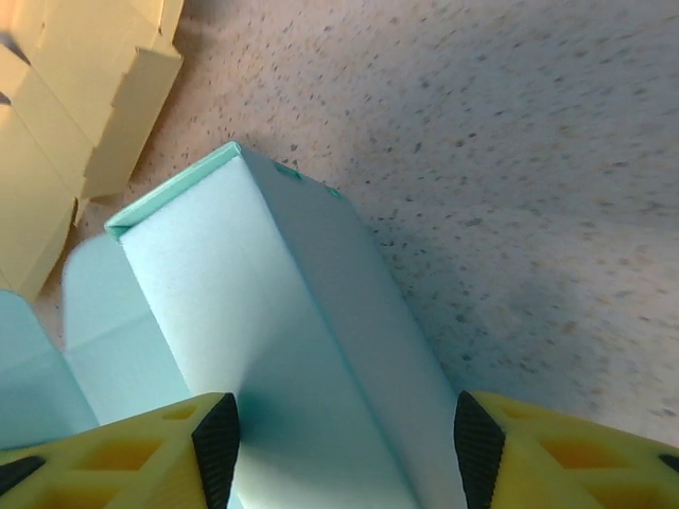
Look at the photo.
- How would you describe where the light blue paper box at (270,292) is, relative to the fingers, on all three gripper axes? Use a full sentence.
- Expressed in the hand's own frame, the displacement to the light blue paper box at (270,292) is 0.7 inches left, 0.9 inches up and 0.5 inches forward.
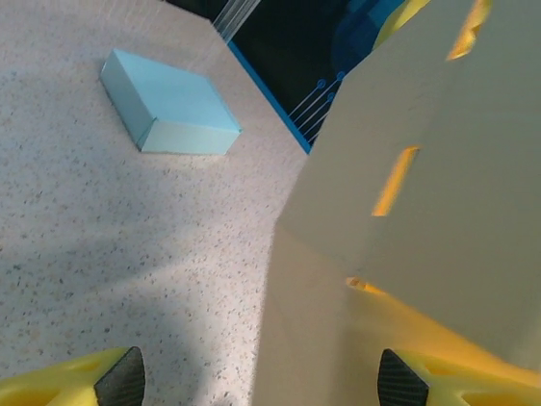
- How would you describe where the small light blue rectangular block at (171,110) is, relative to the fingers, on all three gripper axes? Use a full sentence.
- Expressed in the hand's own frame, the displacement to the small light blue rectangular block at (171,110) is 4.0 inches left, 0.1 inches up and 14.3 inches forward.
